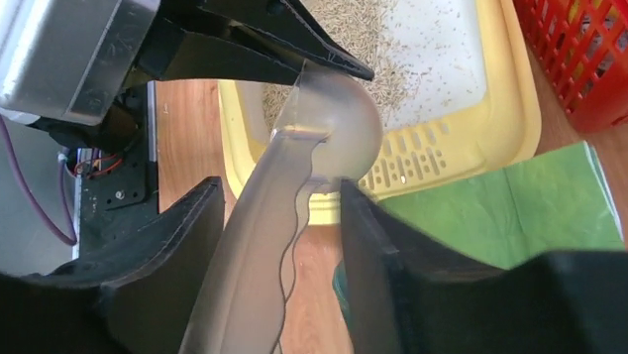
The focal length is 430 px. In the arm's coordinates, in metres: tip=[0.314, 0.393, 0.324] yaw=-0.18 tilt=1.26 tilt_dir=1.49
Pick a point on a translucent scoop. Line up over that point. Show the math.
Translucent scoop: at (323, 146)
Going straight down, the gripper lands at: (279, 187)
Error right in the image ≈ 0.011 m
Error up in the image ≈ 0.023 m
Image right, in the arm's axes = (cos(yaw), sin(yaw)) = (cos(-0.18), sin(-0.18)) = (0.984, -0.179)
Image up, in the arm's axes = (-sin(yaw), cos(yaw)) = (0.179, 0.984)
Move = error right × image right + error up × image up = 0.011 × (0.984, -0.179) + 0.023 × (0.179, 0.984) = (0.015, 0.021) m
New position = tip + move = (0.314, 0.393) + (0.015, 0.021) = (0.329, 0.414) m
Length of the move = √(0.015² + 0.021²) = 0.026 m
Lined up already (within 0.02 m)? 0.026 ≥ 0.02, so no
